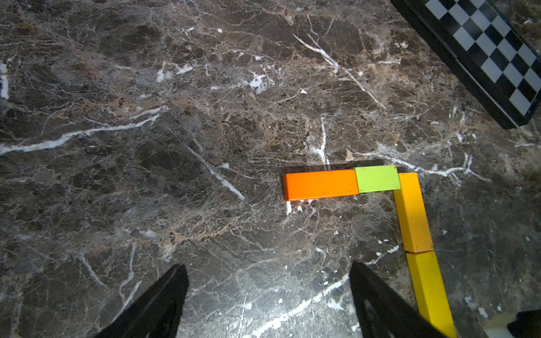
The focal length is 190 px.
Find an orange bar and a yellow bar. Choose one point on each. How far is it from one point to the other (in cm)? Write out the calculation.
Orange bar: pixel (318, 184), depth ≈ 22.0 cm
Yellow bar: pixel (431, 296), depth ≈ 21.8 cm
Difference across the image ≈ 17.7 cm
Depth difference = 22.0 - 21.8 = 0.2 cm
Distance = sqrt(difference across the image^2 + depth difference^2) = sqrt(17.7^2 + 0.2^2) = 17.7 cm
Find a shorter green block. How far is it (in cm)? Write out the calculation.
Pixel: (378, 177)
Edge pixels: (376, 166), (379, 190)
Size in the image = sqrt((379 - 376)^2 + (190 - 166)^2) = 24 px
Actual size ≈ 2.9 cm
Depth = focal length * actual size / size in the image = 190 * 2.9 / 24 = 23.0 cm
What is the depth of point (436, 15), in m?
0.30
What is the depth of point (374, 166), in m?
0.24
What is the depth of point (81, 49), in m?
0.21
